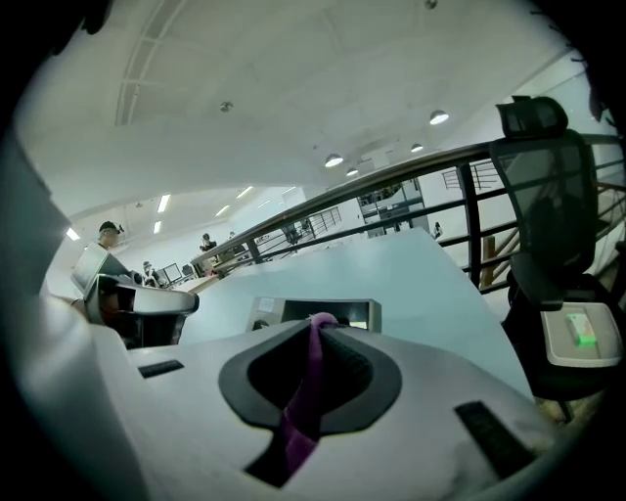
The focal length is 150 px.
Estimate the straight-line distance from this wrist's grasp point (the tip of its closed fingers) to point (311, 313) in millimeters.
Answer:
28

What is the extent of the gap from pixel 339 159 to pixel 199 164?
3213mm

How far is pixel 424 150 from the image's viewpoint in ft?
13.146

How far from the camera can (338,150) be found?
4477 mm

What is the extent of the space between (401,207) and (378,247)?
6788mm

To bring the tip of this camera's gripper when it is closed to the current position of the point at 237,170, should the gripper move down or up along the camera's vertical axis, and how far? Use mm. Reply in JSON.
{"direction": "up", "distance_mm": 1625}

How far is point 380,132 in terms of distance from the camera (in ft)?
12.619

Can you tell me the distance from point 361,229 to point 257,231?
71.6cm

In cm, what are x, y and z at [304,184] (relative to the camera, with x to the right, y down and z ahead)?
(-28.9, -200.8, 461.9)

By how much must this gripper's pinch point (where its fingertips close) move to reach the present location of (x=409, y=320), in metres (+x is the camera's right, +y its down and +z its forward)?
(0.144, 0.054, 0.071)

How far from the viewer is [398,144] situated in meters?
4.192

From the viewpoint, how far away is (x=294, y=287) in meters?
0.448

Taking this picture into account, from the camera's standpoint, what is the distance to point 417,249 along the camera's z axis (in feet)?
1.215

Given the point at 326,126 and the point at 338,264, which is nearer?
the point at 338,264

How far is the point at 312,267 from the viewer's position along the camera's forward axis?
0.559m

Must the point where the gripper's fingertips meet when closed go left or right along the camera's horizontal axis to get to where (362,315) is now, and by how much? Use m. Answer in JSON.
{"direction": "right", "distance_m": 0.046}

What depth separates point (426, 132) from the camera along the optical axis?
346.1 cm

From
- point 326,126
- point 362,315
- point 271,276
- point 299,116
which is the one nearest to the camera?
point 362,315

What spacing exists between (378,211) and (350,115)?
426.3cm

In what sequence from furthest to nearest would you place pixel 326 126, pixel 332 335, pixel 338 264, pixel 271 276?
pixel 326 126
pixel 271 276
pixel 338 264
pixel 332 335

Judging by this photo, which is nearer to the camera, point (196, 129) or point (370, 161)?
point (196, 129)

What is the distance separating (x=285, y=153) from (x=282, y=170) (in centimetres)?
50.9

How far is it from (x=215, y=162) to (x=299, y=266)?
296.4 centimetres

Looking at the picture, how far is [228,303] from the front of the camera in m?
0.488

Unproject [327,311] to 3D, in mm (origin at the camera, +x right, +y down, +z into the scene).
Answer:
(12, 59, 124)

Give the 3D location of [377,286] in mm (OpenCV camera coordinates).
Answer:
(136, 86, 295)
